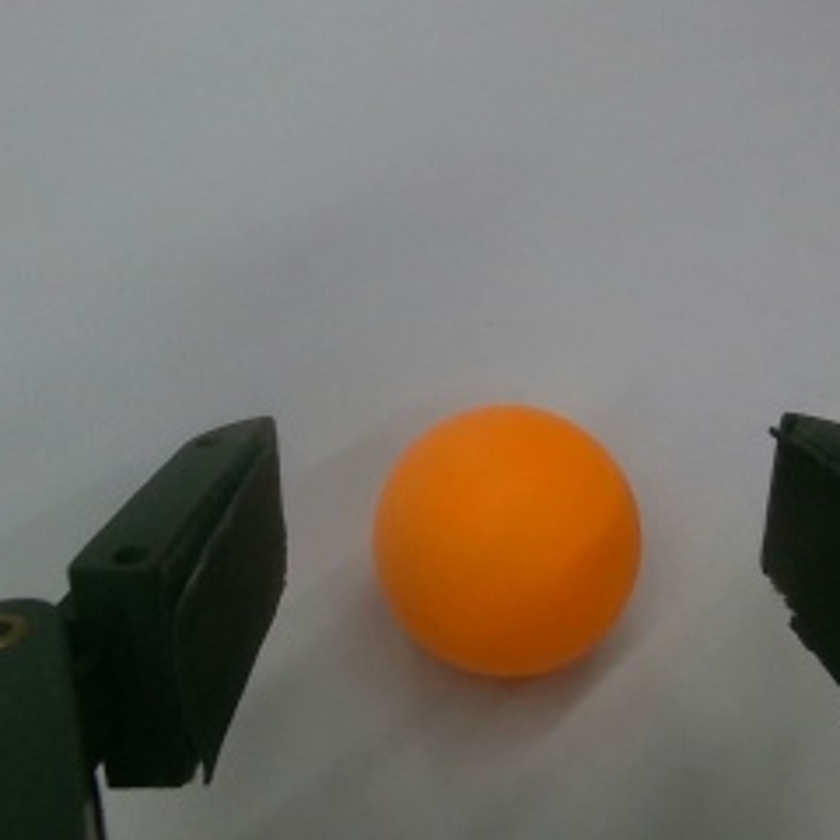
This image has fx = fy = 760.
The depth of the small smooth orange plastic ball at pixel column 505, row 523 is 0.10 m.
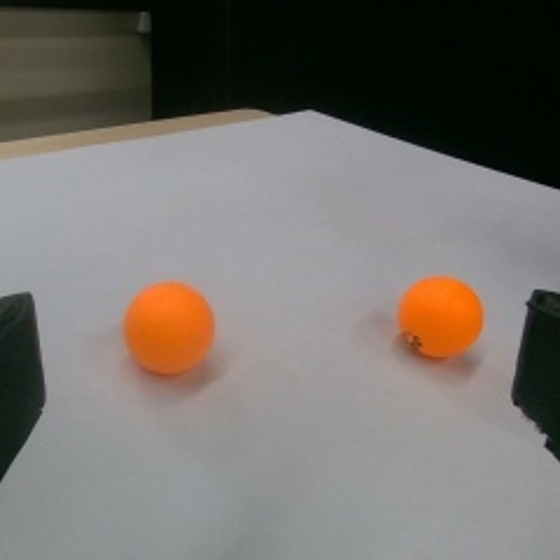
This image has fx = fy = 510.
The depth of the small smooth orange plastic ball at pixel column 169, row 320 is 0.21 m.
